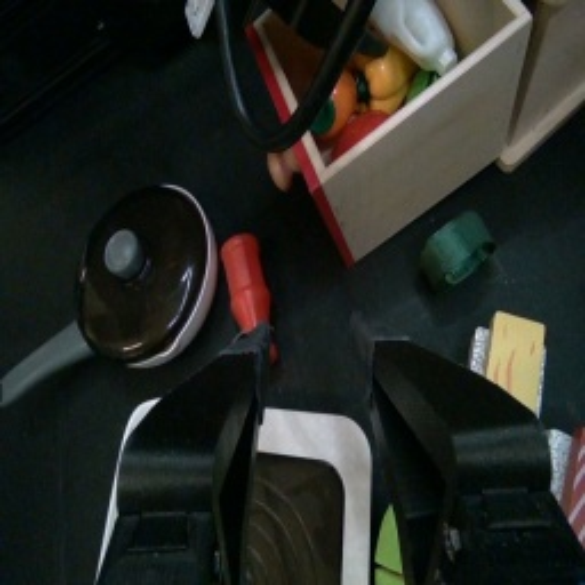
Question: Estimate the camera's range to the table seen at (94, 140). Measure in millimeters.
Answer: 410 mm.

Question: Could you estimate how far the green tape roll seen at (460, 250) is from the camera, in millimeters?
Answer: 218 mm.

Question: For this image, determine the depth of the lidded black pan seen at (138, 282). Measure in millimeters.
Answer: 267 mm.

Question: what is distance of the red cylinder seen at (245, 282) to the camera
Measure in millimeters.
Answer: 263 mm.

